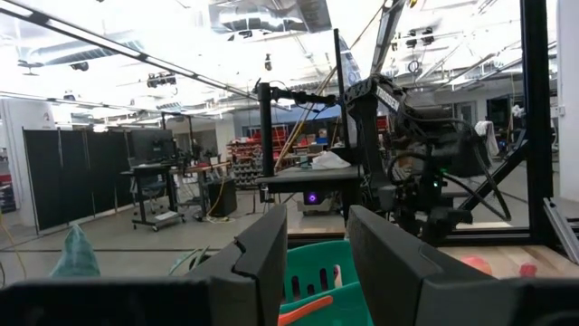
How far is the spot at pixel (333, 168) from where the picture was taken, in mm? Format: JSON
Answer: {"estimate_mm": 1343}
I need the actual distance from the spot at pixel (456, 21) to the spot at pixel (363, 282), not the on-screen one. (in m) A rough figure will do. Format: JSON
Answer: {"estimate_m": 5.21}
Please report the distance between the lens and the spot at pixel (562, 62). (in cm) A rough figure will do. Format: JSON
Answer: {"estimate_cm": 301}
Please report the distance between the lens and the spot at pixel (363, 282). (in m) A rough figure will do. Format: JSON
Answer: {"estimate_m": 0.09}
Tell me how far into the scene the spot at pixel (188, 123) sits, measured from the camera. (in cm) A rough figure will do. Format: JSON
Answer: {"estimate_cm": 517}
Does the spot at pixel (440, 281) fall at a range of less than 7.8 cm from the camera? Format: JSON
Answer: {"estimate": true}
